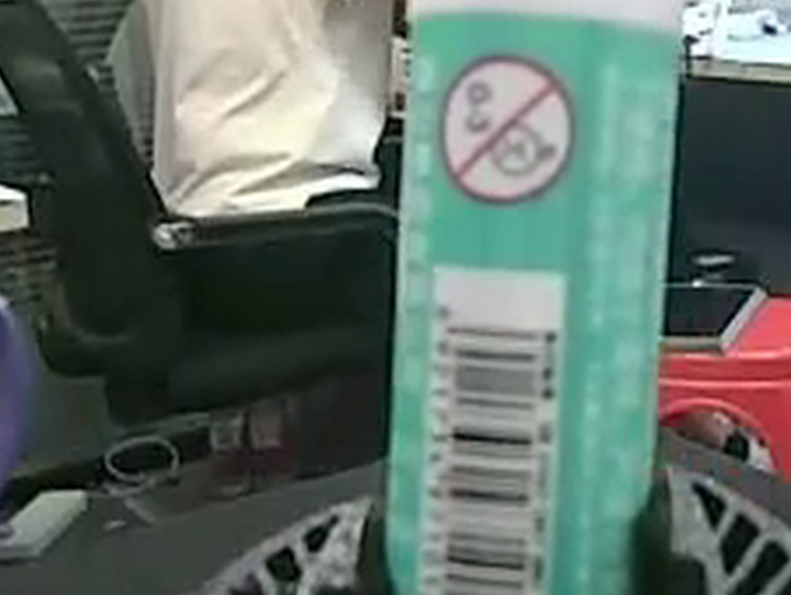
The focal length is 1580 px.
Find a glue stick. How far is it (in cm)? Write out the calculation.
Position in the image: (533, 313)
Endpoints: (400, 287), (659, 300)
Span in pixels = √((659 - 400)² + (300 - 287)²) = 259 px
Actual span ≈ 2.1 cm
Distance from the camera = focal length × actual span / span in pixels = 1580 × 2.1 / 259 = 12.8 cm
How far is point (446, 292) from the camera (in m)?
0.126
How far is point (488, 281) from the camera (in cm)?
12.5
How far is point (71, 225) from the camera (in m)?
2.049
